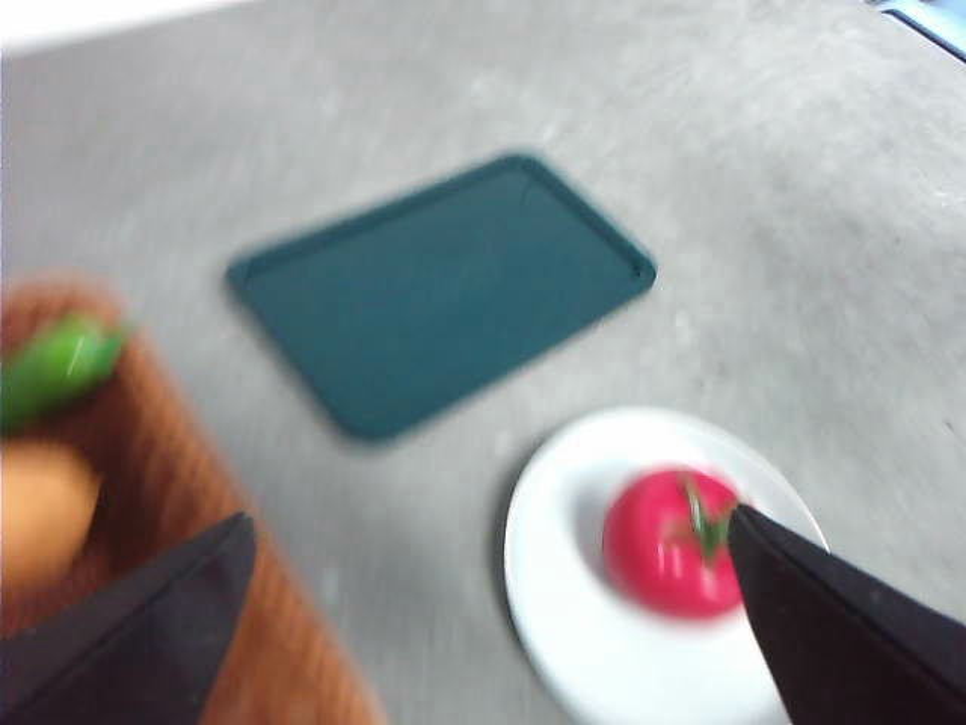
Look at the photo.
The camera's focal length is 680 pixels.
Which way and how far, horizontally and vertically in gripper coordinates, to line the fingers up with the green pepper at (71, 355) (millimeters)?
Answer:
You'd move 186 millimeters to the left and 32 millimeters down.
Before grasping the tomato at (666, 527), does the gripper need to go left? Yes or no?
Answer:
no
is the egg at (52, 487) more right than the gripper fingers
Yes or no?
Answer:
no
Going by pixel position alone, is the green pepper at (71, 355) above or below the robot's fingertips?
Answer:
In the photo, the green pepper at (71, 355) is above the robot's fingertips.
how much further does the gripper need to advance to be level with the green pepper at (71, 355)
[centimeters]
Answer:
Around 17.9 centimeters to go.
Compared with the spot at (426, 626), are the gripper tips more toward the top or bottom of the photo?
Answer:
The gripper tips are nearer the top of the photo than the spot at (426, 626).
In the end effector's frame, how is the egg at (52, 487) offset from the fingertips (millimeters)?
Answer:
In the end effector's own frame, reaching the egg at (52, 487) takes a move of 184 millimeters to the left, 77 millimeters down and 144 millimeters forward.
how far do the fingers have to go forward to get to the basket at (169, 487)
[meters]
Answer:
Approximately 0.164 meters.
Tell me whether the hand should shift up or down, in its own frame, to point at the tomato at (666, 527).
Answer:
In the gripper frame, pointing straight at the tomato at (666, 527) requires the gripper to move down.
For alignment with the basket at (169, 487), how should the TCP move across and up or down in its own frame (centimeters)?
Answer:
In the gripper's own frame, pointing the fingers straight at the basket at (169, 487) calls for a shift of 14.6 centimeters to the left and 8.9 centimeters down.
